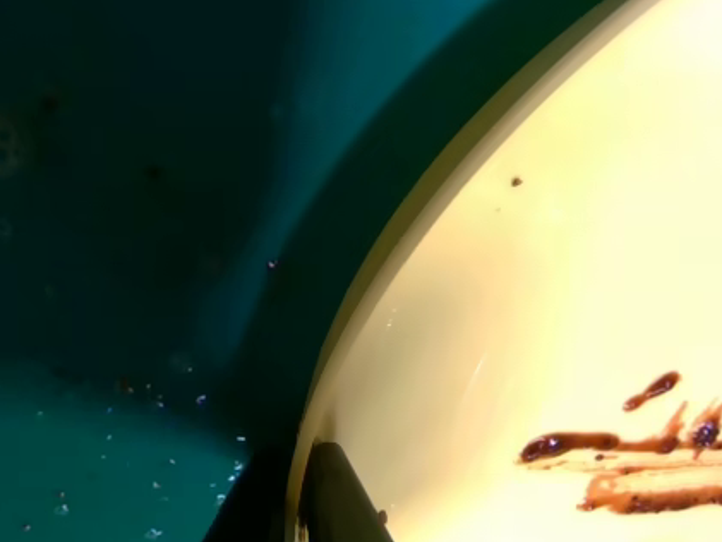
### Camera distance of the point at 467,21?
7.4 cm

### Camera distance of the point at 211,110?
6.9 cm

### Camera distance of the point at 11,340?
7.6 cm

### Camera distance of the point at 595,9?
7.7 cm

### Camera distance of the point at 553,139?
8.7 cm

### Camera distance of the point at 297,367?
9.2 cm

